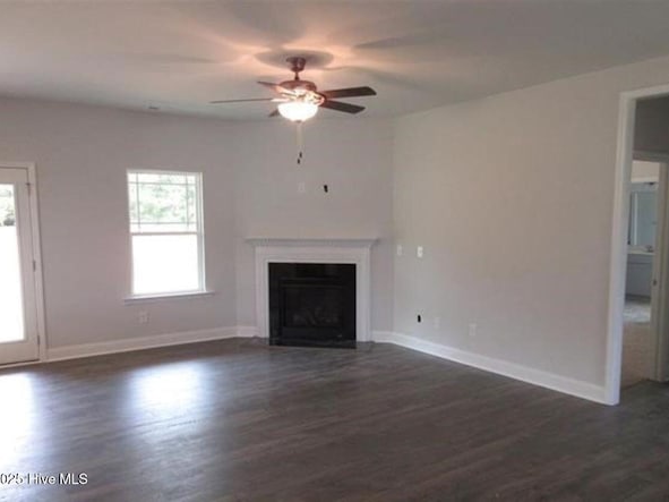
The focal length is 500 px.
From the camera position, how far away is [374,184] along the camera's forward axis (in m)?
6.00

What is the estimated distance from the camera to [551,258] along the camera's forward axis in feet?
14.3

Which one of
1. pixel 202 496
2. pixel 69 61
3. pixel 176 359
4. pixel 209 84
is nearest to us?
pixel 202 496

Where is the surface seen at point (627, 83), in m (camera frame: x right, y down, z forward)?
(2.23, -1.27, 3.76)

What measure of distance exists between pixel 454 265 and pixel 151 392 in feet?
10.4

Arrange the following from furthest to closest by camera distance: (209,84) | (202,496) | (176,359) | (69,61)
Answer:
(176,359) > (209,84) > (69,61) > (202,496)

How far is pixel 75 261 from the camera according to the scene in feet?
17.7

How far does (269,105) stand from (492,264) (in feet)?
9.21

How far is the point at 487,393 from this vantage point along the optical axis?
4.26 metres

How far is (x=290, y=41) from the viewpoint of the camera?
3.27 metres

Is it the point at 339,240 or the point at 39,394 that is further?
the point at 339,240

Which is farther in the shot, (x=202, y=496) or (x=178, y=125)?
(x=178, y=125)

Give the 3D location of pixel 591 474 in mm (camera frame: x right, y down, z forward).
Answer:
(1519, 1318, 2929)

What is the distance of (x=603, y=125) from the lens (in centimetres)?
393

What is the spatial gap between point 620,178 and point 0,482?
463 centimetres

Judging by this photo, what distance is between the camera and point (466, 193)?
5094 mm

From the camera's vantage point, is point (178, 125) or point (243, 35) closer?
point (243, 35)

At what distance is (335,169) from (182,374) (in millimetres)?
2892

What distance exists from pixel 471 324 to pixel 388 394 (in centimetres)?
135

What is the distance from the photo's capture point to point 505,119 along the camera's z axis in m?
4.69

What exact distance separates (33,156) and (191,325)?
249 centimetres

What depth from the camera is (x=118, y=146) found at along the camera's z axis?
18.2 feet

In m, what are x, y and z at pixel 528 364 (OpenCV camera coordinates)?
(1.79, 1.04, 4.58)
